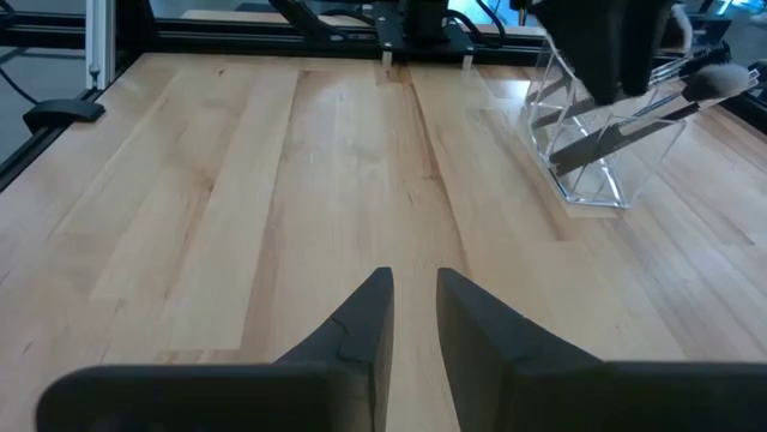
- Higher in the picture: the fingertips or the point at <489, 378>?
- The fingertips are higher in the picture.
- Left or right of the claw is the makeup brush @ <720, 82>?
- My answer: right.
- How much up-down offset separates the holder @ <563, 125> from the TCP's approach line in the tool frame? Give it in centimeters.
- 1.1 centimeters up.
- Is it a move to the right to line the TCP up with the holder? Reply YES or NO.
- YES.
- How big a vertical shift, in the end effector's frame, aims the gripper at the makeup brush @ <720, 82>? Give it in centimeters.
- Looks like 5.0 centimeters up.
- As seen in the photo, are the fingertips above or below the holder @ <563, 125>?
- The fingertips appear below the holder @ <563, 125> in the photo.
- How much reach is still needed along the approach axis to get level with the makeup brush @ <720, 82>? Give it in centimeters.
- Around 17.8 centimeters forward.
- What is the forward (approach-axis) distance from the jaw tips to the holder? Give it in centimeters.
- 26.6 centimeters more.
